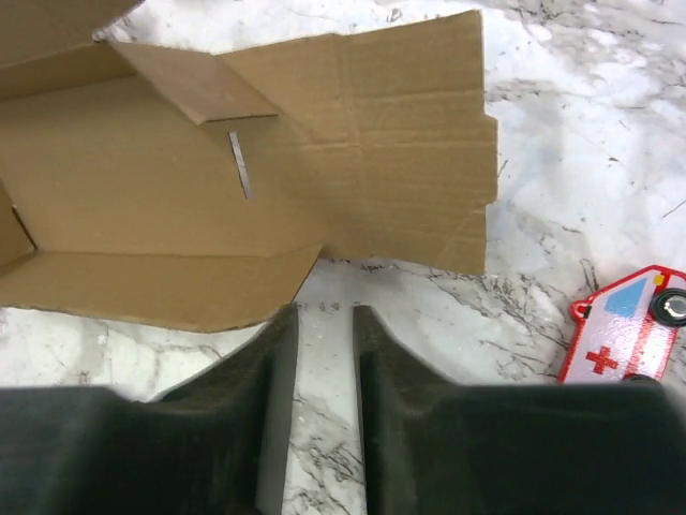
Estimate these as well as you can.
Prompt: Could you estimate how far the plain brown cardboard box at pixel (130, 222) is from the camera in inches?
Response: Roughly 8.9 inches from the viewpoint.

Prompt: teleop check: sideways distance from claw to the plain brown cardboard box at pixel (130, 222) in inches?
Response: Best guess: 4.2 inches to the left.

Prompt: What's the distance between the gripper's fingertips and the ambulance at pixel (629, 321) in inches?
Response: About 5.3 inches from the ambulance at pixel (629, 321).

